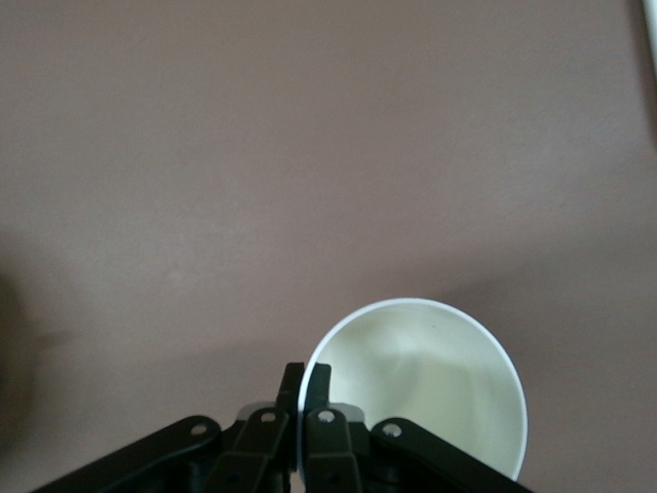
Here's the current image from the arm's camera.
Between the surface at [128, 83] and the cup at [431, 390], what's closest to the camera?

cup at [431, 390]

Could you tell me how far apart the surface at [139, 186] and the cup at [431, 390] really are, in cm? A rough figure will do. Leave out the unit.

29

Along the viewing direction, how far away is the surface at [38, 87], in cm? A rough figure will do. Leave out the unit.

35

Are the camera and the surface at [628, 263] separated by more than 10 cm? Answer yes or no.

Yes.

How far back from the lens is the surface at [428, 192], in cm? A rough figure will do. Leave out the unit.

34

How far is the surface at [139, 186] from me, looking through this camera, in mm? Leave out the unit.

345

